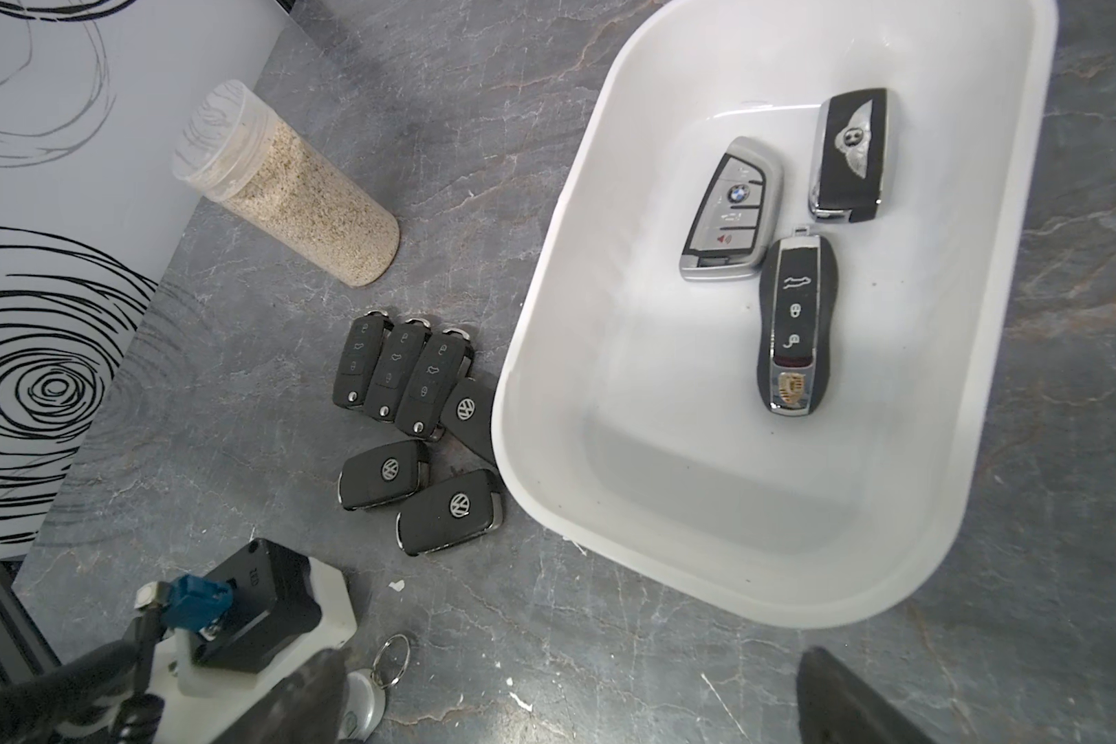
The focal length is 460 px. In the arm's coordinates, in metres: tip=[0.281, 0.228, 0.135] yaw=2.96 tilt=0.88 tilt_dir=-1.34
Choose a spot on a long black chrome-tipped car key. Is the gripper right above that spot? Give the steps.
Long black chrome-tipped car key: at (800, 274)
Going straight down, the gripper lands at: (700, 606)
Offset right in the image ~ 0.057 m
Offset up in the image ~ 0.131 m
Image right, in the arm's axes = (cos(yaw), sin(yaw)) = (cos(2.96), sin(2.96)) = (-0.984, 0.181)
Image up, in the arm's axes = (-sin(yaw), cos(yaw)) = (-0.181, -0.984)
Move = offset right * image right + offset up * image up = 0.057 * (-0.984, 0.181) + 0.131 * (-0.181, -0.984) = (-0.080, -0.119) m
Target = tip + move = (0.281, 0.228) + (-0.080, -0.119) = (0.201, 0.109) m
Length of the move = sqrt((-0.080)**2 + (-0.119)**2) = 0.143 m
Lined up (within 0.02 m)? 0.143 >= 0.02, so no
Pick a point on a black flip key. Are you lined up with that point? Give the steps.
Black flip key: at (451, 512)
Going straight down, the gripper lands at: (700, 606)
Offset right in the image ~ -0.126 m
Offset up in the image ~ 0.041 m
Image right, in the arm's axes = (cos(yaw), sin(yaw)) = (cos(2.96), sin(2.96)) = (-0.984, 0.181)
Image up, in the arm's axes = (-sin(yaw), cos(yaw)) = (-0.181, -0.984)
Move = offset right * image right + offset up * image up = -0.126 * (-0.984, 0.181) + 0.041 * (-0.181, -0.984) = (0.117, -0.063) m
Target = tip + move = (0.281, 0.228) + (0.117, -0.063) = (0.398, 0.165) m
Length of the move = sqrt(0.117**2 + (-0.063)**2) = 0.133 m
Lined up (within 0.02 m)? 0.133 >= 0.02, so no
